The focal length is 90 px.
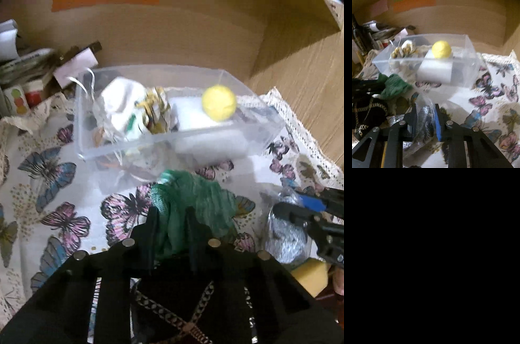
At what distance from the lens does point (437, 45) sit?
0.189 meters

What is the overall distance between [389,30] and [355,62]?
301mm

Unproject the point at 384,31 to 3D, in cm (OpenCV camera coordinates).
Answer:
(-20.6, -22.7, 26.3)

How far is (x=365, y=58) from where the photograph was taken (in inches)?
10.92

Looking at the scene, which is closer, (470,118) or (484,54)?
(470,118)

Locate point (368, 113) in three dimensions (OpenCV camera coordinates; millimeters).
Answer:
(-127, 56, 118)

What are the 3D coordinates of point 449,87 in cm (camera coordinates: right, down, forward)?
(3.1, 0.9, 19.6)

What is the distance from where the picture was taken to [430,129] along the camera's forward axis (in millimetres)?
105

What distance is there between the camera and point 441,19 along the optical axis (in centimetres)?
29.3

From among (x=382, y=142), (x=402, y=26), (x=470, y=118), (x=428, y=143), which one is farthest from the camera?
(x=402, y=26)

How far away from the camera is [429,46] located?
33.1 centimetres

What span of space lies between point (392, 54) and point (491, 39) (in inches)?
15.85

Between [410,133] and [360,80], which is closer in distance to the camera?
[410,133]

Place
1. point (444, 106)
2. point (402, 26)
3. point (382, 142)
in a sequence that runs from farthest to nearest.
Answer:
point (402, 26), point (444, 106), point (382, 142)

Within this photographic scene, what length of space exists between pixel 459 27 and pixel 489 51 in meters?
0.178

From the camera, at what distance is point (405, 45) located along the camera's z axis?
0.791 ft

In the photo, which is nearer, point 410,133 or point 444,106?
point 410,133

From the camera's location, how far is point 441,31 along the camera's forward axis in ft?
1.100

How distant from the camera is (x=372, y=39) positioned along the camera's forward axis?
0.266 m

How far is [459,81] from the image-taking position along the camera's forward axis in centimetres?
18.4

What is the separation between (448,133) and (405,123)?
0.042 m

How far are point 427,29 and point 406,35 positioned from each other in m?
0.102

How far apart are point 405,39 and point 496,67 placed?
33.4 cm
